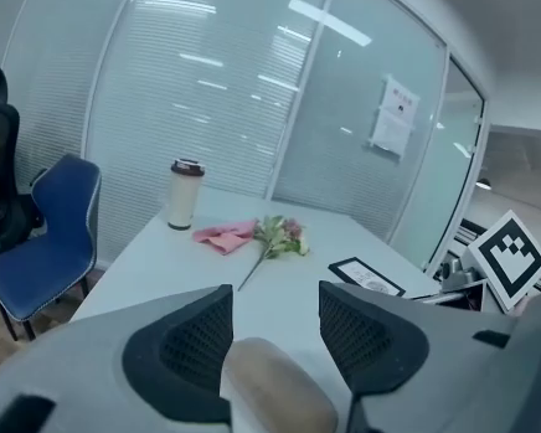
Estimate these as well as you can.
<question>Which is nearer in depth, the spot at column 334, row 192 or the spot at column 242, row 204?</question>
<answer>the spot at column 242, row 204</answer>
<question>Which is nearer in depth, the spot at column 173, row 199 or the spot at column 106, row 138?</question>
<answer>the spot at column 173, row 199</answer>
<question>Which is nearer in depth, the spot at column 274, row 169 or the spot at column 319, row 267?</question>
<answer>the spot at column 319, row 267</answer>
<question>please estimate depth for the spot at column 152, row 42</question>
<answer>59.0 cm from the camera.</answer>
